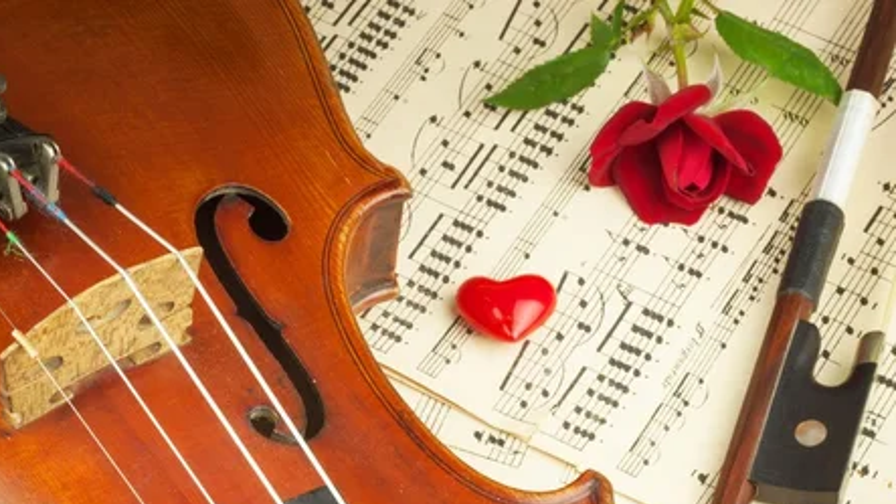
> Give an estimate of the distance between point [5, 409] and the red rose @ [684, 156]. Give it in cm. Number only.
19.4
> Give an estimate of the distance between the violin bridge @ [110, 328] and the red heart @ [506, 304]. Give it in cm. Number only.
12.7
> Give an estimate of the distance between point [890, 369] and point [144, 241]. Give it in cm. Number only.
19.5
